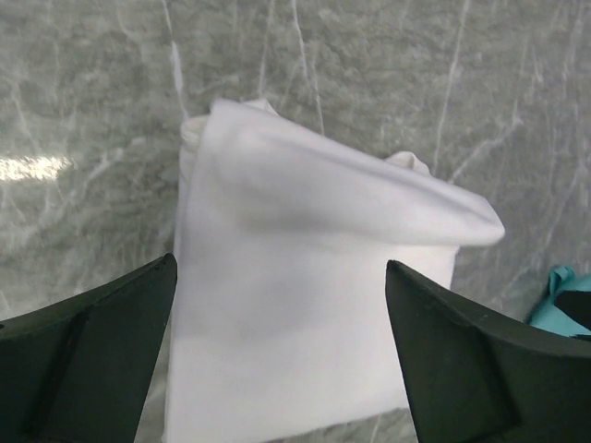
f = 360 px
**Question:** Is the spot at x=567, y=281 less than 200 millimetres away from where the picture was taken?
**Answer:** nope

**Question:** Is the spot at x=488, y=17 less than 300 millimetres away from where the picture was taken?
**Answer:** nope

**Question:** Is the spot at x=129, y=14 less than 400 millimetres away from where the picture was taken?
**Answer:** yep

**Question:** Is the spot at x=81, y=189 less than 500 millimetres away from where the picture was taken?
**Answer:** yep

